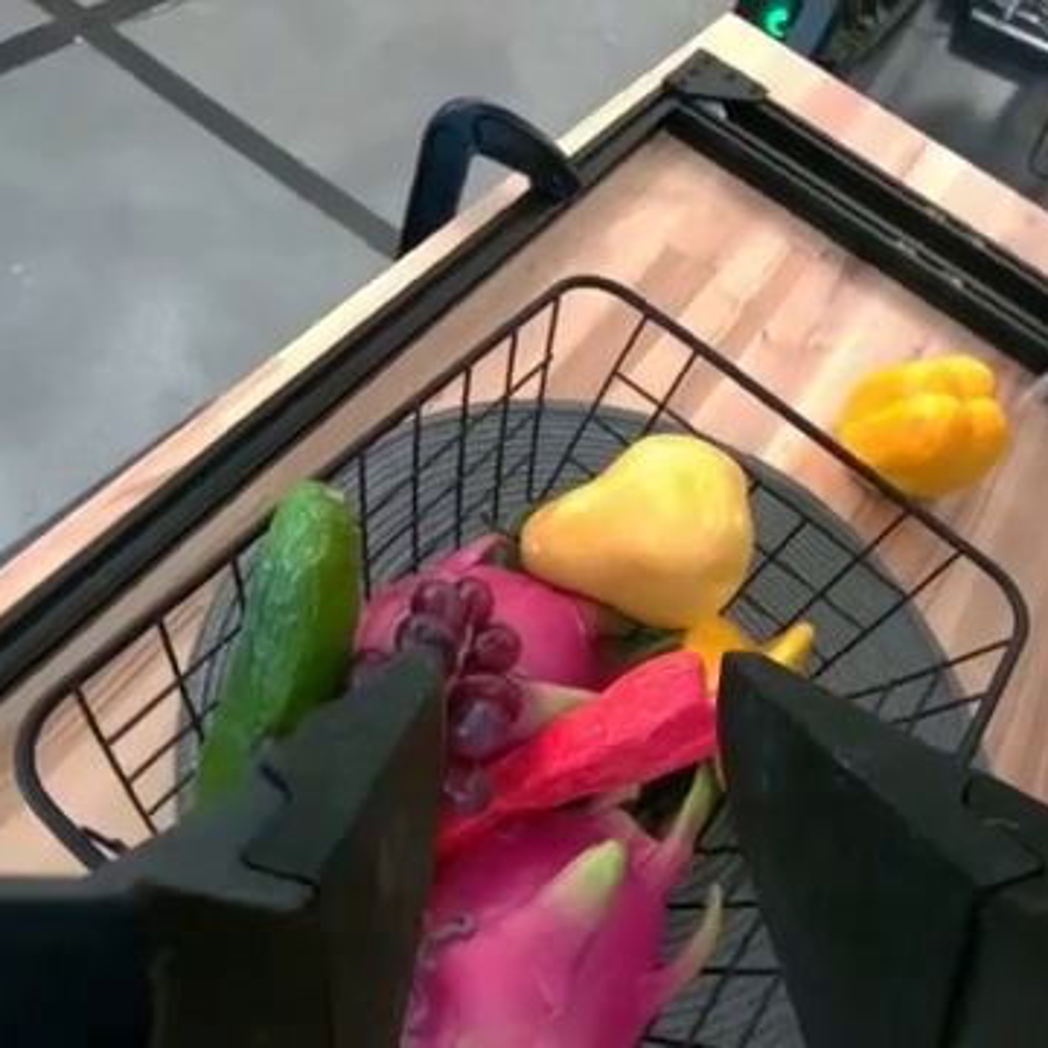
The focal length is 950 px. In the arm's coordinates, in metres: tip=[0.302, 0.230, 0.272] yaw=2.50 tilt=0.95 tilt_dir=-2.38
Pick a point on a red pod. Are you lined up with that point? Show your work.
Red pod: at (612, 740)
Going straight down, the gripper lands at: (367, 1005)
Gap right in the picture ≈ 0.062 m
Gap up in the picture ≈ 0.065 m
Picture right, in the arm's axes = (cos(yaw), sin(yaw)) = (cos(2.50), sin(2.50)) = (-0.801, 0.598)
Picture up, in the arm's axes = (-sin(yaw), cos(yaw)) = (-0.598, -0.801)
Move = gap right × picture right + gap up × picture up = 0.062 × (-0.801, 0.598) + 0.065 × (-0.598, -0.801) = (-0.089, -0.015) m
Target = tip + move = (0.302, 0.230) + (-0.089, -0.015) = (0.213, 0.215) m
Length of the move = √((-0.089)² + (-0.015)²) = 0.090 m
Lined up (within 0.02 m)? 0.090 ≥ 0.02, so no
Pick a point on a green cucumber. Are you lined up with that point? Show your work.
Green cucumber: at (283, 630)
Going straight down, the gripper lands at: (367, 1005)
Gap right in the picture ≈ -0.044 m
Gap up in the picture ≈ 0.089 m
Picture right, in the arm's axes = (cos(yaw), sin(yaw)) = (cos(2.50), sin(2.50)) = (-0.801, 0.598)
Picture up, in the arm's axes = (-sin(yaw), cos(yaw)) = (-0.598, -0.801)
Move = gap right × picture right + gap up × picture up = -0.044 × (-0.801, 0.598) + 0.089 × (-0.598, -0.801) = (-0.018, -0.098) m
Target = tip + move = (0.302, 0.230) + (-0.018, -0.098) = (0.284, 0.132) m
Length of the move = √((-0.018)² + (-0.098)²) = 0.100 m
Lined up (within 0.02 m)? 0.100 ≥ 0.02, so no
